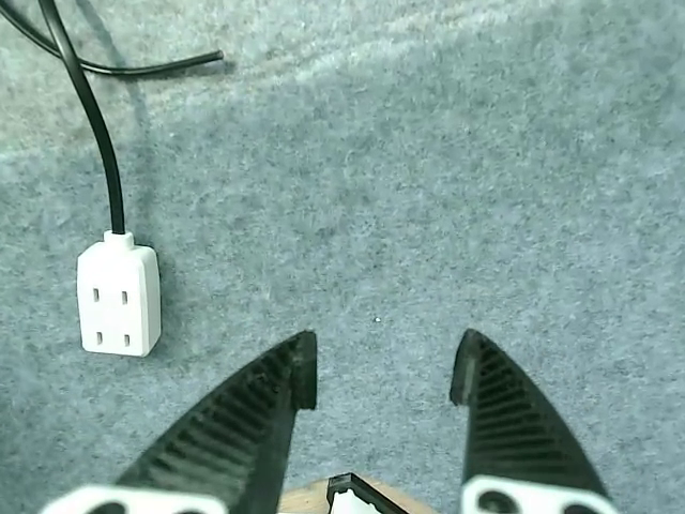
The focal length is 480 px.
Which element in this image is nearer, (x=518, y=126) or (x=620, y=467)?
(x=518, y=126)

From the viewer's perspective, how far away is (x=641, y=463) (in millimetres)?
267

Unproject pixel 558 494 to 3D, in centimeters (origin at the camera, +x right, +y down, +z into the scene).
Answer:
(3.2, 3.8, 7.7)

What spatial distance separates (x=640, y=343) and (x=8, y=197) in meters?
0.308

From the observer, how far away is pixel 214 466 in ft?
0.270

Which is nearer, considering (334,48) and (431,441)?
(334,48)

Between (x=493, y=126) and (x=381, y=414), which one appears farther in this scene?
(x=381, y=414)

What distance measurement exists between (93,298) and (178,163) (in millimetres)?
69

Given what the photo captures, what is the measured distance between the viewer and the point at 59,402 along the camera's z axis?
251mm

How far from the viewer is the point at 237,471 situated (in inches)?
3.21

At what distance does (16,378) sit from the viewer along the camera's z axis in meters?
0.246

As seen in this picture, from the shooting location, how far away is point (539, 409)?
3.89 inches

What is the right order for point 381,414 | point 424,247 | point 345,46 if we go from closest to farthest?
point 345,46 → point 424,247 → point 381,414

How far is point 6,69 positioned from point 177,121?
7.2 cm

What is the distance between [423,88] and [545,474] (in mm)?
163

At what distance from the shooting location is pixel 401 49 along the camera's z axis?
0.199 metres

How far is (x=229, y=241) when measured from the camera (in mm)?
224

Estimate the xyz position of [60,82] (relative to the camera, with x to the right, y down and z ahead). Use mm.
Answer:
(-123, -73, 202)

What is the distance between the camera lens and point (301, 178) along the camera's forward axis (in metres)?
0.215

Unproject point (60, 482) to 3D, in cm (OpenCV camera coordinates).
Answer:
(-16.2, 12.4, 26.6)

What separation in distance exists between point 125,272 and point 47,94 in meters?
0.081

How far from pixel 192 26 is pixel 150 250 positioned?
0.096m

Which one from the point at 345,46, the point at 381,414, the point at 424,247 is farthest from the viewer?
the point at 381,414
